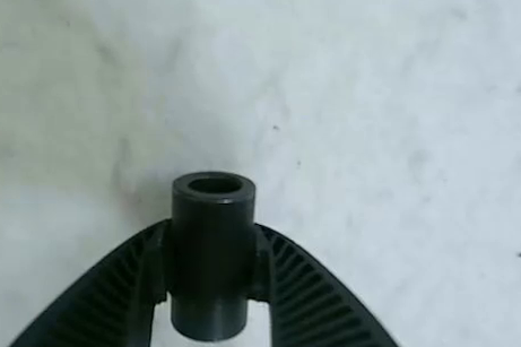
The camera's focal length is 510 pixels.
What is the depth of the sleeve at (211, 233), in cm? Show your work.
True span ≈ 4.1 cm
Edges: (211, 171), (211, 341)
Span in the image = 341 - 171 = 170 px
Depth = focal length × true span / span in the image = 510 × 4.1 / 170 = 12.3 cm
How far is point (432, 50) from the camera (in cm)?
12.8
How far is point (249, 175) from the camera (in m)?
0.137
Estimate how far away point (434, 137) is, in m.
0.134
